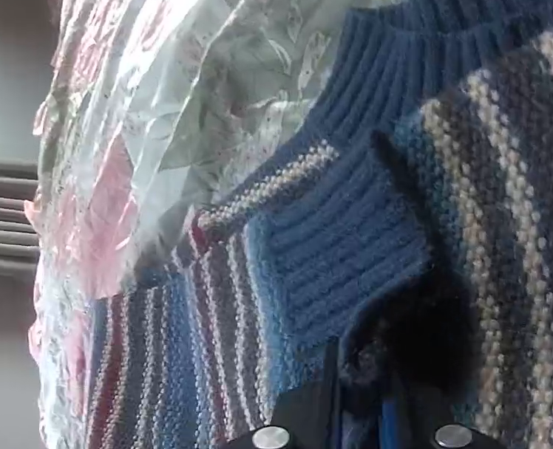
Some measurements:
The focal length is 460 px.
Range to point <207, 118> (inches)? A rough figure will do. 10 in.
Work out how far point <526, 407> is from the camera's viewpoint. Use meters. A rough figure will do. 0.09 m.
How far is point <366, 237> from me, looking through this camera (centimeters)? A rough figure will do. 14 cm.
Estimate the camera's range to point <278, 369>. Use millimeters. 171 mm.
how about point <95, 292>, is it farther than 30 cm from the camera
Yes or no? Yes.
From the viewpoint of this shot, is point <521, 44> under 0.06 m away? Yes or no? No.
